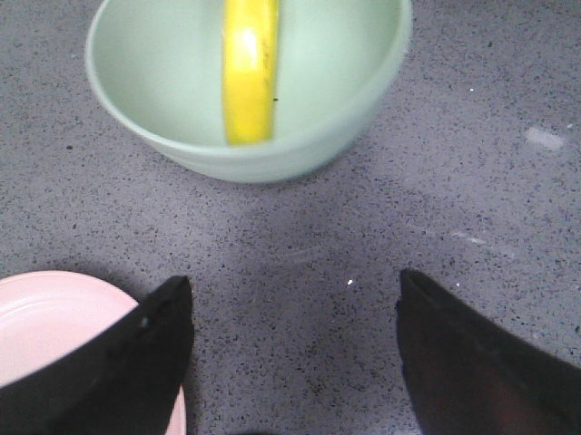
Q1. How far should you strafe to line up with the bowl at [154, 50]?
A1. For the bowl at [154, 50]: 92 mm left.

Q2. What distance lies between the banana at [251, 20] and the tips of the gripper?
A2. Around 225 mm, I'd say.

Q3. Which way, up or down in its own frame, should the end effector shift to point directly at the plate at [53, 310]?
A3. Go down.

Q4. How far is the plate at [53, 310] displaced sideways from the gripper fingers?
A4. Something like 154 mm left.

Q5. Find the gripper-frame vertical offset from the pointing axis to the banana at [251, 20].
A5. You'd move 78 mm up.

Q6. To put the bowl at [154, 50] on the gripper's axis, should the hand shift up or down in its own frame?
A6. Move up.

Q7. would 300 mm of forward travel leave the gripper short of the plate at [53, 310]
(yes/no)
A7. No

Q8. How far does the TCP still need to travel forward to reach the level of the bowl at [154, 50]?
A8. 235 mm along the approach axis.

